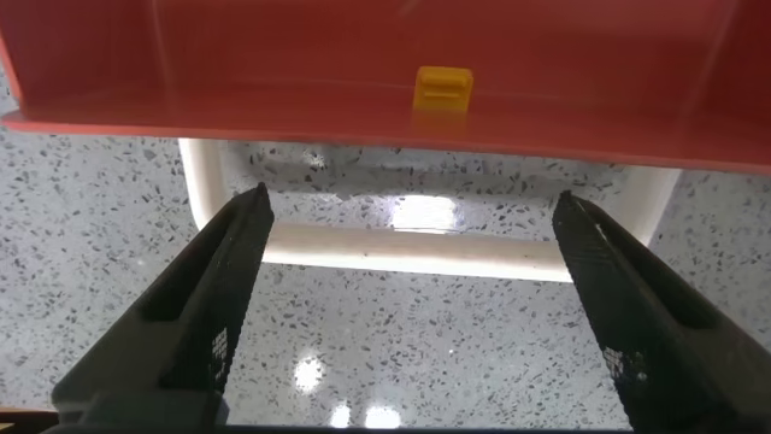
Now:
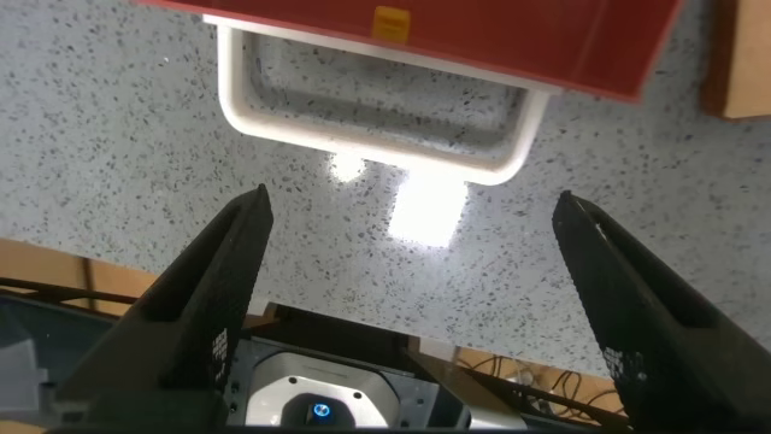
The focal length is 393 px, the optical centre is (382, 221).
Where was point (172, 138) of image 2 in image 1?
[143, 285]
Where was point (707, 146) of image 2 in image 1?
out of view
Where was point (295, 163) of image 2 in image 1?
[297, 298]
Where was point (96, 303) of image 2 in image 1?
hidden
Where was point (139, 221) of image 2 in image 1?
hidden
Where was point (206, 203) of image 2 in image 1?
hidden
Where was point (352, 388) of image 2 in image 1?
out of view
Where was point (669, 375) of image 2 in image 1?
on the gripper
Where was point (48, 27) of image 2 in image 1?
out of view
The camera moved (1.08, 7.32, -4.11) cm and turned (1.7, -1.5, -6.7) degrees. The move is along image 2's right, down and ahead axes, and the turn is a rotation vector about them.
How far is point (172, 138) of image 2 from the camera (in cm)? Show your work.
In image 1: (143, 285)
Lens distortion: small
With the camera's turn undone = (143, 285) rotated by (-1.7, 1.5, 6.7) degrees = (149, 268)
Parallax in y = 268 - 138 = 130 px
Pixels from centre = 268 - 221 = 47 px
Depth = (focal length * move down - pixels from centre * move ahead) / parallax = (393 * 7.32 - 47 * (-4.11)) / 130 = (2876.76 - (-193.17)) / 130 = 3069.93 / 130 = 23.6 cm
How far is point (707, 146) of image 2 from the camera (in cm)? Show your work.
In image 1: out of view, so can't triangulate
Estimated depth: about 20.6 cm
